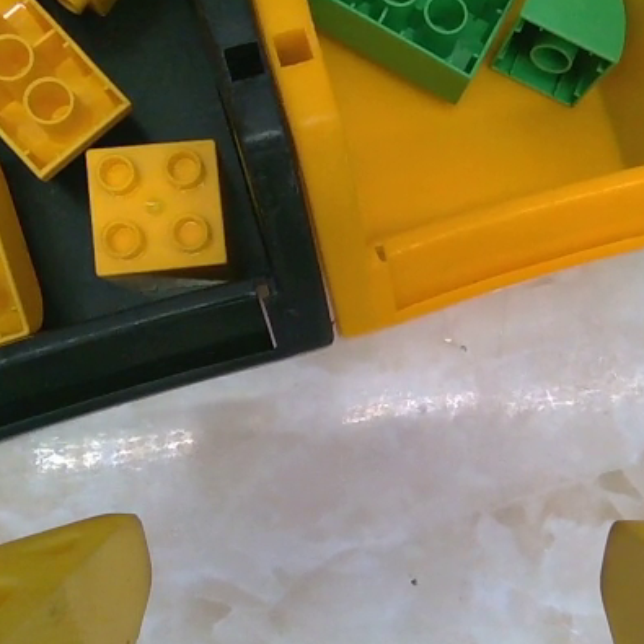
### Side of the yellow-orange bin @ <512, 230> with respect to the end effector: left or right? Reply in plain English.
The yellow-orange bin @ <512, 230> lies to the gripper's right.

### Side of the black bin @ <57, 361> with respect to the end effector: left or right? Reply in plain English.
The black bin @ <57, 361> lies to the gripper's left.

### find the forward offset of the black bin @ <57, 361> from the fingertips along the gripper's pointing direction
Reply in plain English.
Measured along the approach axis, the fingertips are short of the black bin @ <57, 361> by 6.2 centimetres.

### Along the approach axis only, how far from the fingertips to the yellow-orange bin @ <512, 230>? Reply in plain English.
Depth-wise, along the approach, the yellow-orange bin @ <512, 230> lies in front of the fingers by 8.8 centimetres.

